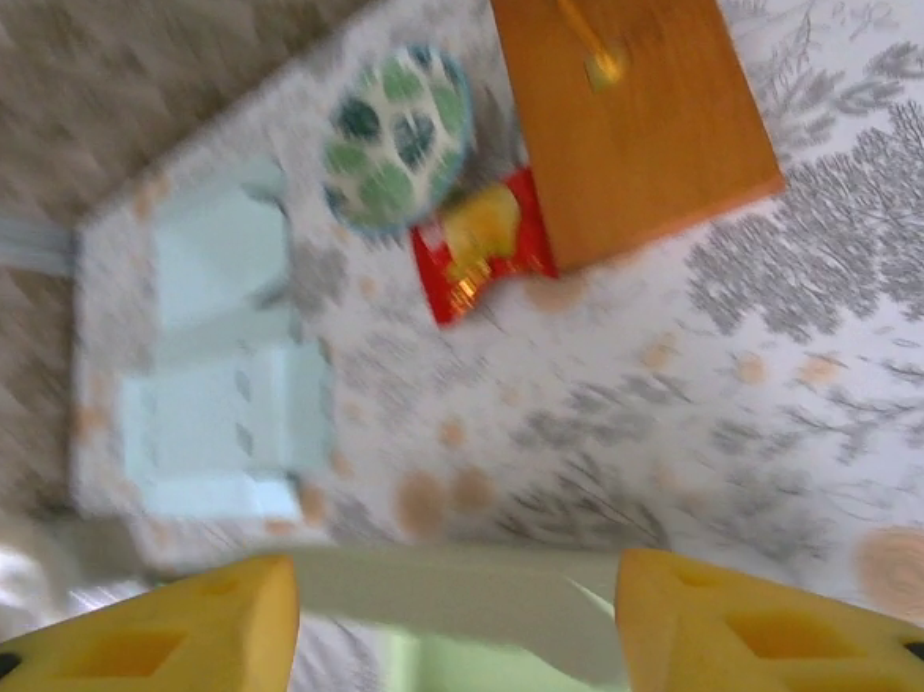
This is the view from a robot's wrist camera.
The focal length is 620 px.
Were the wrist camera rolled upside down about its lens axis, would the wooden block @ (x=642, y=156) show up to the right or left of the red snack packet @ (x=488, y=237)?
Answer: left
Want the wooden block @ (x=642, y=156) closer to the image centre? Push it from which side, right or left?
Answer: right
